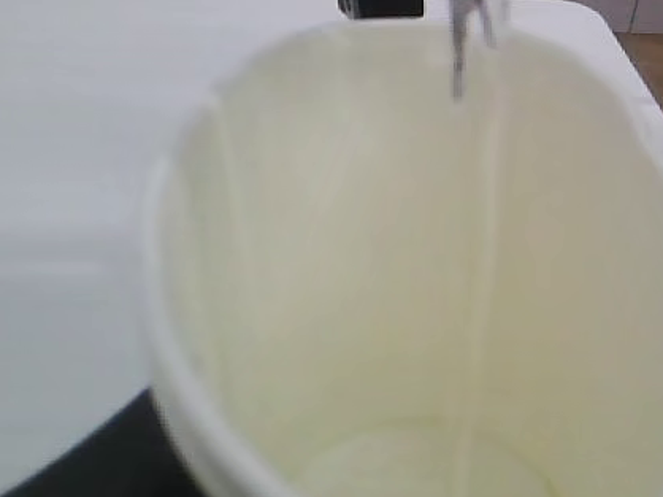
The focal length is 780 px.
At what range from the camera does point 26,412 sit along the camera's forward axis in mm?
240

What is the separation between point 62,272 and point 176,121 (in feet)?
0.347

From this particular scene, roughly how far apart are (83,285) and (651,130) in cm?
25.6

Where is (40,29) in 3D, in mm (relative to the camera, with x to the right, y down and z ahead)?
(-159, -121, 437)

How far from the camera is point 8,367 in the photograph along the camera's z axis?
0.252 m

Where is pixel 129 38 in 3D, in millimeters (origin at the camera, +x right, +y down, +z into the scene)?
(-110, -115, 430)

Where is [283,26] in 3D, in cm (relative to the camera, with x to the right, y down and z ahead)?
(-2.8, -12.9, 44.9)

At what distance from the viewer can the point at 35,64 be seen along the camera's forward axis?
1.329ft

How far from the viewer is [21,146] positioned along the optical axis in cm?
34.7

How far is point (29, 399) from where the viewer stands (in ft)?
0.797

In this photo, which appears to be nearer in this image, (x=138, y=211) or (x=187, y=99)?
(x=138, y=211)

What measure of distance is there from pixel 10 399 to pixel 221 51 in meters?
0.235

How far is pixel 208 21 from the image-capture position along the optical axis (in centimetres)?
45.0

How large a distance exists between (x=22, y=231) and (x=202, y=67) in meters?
0.143

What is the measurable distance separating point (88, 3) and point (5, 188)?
18.9 cm

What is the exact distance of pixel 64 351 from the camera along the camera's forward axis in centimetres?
25.7

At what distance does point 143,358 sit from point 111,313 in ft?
0.080

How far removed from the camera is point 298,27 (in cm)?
44.8

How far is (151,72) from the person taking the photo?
15.78 inches
